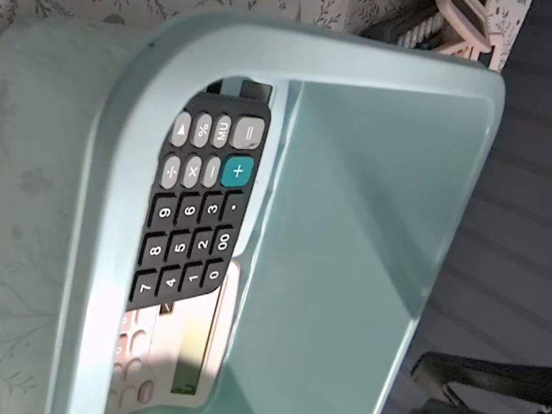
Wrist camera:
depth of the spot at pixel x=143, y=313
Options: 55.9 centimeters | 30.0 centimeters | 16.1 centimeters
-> 30.0 centimeters
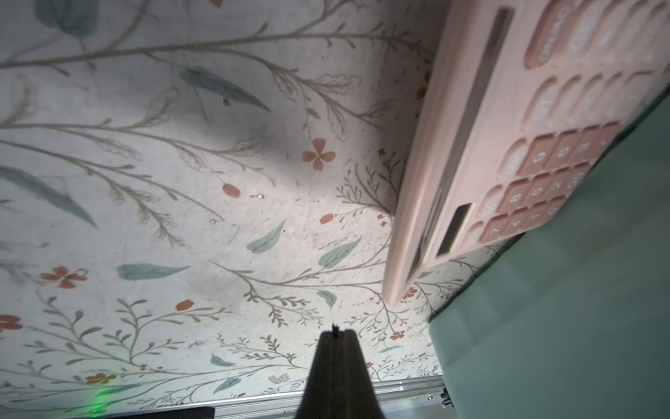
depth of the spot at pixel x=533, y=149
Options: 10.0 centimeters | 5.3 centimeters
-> 10.0 centimeters
